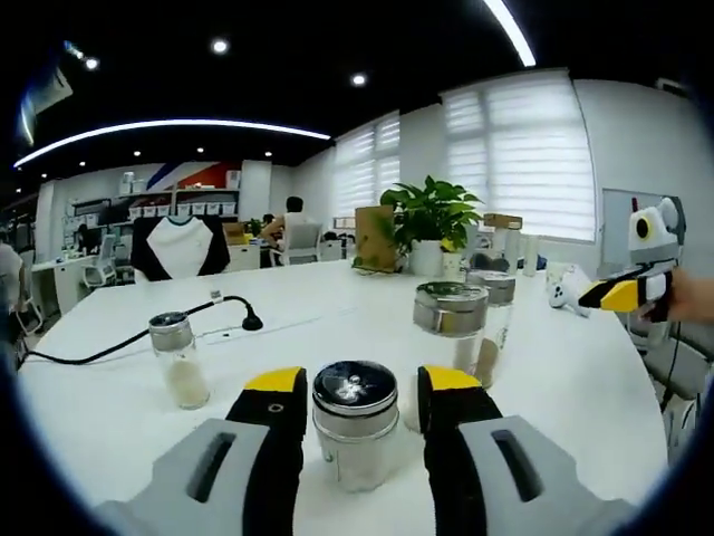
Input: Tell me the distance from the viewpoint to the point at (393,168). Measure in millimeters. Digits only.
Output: 3074
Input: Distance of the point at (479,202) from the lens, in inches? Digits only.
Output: 85.8
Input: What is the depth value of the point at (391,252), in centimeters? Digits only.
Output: 84.4
